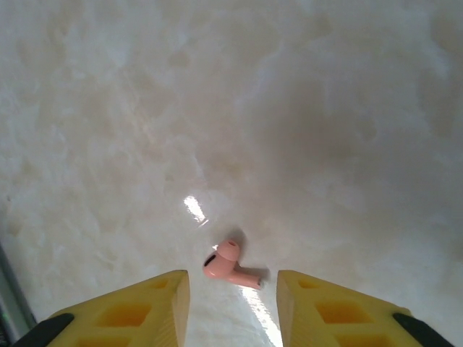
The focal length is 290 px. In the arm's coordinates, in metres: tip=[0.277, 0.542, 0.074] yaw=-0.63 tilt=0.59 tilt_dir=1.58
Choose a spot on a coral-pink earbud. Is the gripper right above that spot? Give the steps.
Coral-pink earbud: at (219, 265)
Where the gripper would land: (274, 245)
Gap right in the image ≈ -0.026 m
Gap up in the image ≈ -0.010 m
Image right, in the arm's axes = (cos(yaw), sin(yaw)) = (cos(-0.63), sin(-0.63)) = (0.808, -0.589)
Image up, in the arm's axes = (-sin(yaw), cos(yaw)) = (0.589, 0.808)
Move = gap right × image right + gap up × image up = -0.026 × (0.808, -0.589) + (-0.010) × (0.589, 0.808) = (-0.027, 0.007) m
New position = tip + move = (0.277, 0.542) + (-0.027, 0.007) = (0.250, 0.549) m
Distance to move = √((-0.027)² + 0.007²) = 0.028 m
Lined up (within 0.02 m)? 0.028 ≥ 0.02, so no
